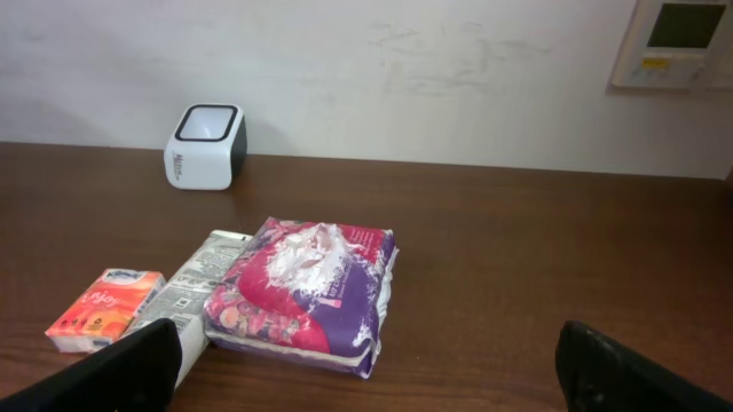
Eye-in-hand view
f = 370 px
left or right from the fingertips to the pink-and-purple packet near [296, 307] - Left
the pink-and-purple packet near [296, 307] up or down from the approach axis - Down
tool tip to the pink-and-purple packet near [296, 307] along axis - 5.2 inches
